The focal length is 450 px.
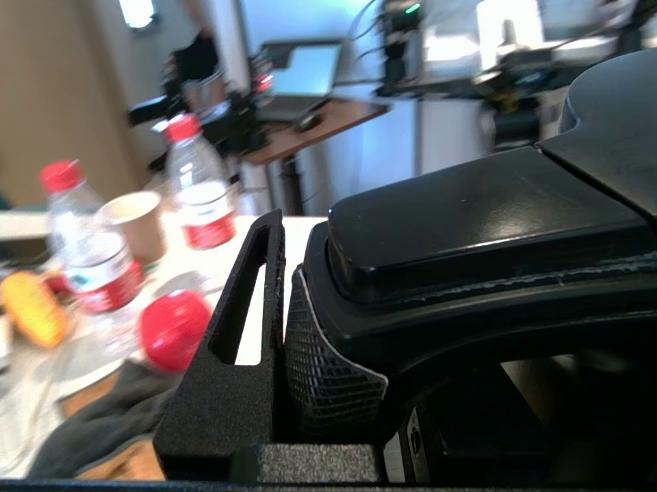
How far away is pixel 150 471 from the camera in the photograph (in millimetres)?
320

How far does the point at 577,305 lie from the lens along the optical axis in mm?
64

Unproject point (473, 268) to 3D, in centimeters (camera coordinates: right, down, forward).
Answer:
(2.1, 0.3, 6.6)

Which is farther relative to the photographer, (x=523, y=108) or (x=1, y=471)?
(x=523, y=108)

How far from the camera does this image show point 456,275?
67 millimetres

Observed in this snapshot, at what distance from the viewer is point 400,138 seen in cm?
182.6

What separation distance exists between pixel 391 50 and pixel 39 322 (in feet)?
4.125

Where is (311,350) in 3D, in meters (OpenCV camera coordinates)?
(-0.003, 0.017, 0.072)

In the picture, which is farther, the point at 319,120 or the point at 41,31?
the point at 41,31

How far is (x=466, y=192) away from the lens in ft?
0.260

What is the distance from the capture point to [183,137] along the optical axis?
47.5 centimetres

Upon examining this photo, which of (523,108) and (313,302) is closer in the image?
(313,302)

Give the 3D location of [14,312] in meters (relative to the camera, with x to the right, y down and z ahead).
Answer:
(-0.372, 0.079, 0.493)

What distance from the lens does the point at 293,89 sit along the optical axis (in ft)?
4.986

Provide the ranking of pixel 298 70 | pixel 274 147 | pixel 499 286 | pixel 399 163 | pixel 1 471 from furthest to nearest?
pixel 399 163 → pixel 298 70 → pixel 274 147 → pixel 1 471 → pixel 499 286

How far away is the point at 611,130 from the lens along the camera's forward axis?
0.281 feet

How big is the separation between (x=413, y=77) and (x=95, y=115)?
1.985 metres

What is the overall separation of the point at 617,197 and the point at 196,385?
0.245 ft

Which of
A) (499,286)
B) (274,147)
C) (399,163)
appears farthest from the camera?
(399,163)

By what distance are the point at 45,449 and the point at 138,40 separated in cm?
315.0

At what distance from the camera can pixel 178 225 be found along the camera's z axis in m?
0.704

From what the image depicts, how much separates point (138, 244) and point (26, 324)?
162mm

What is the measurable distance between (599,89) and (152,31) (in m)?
3.480
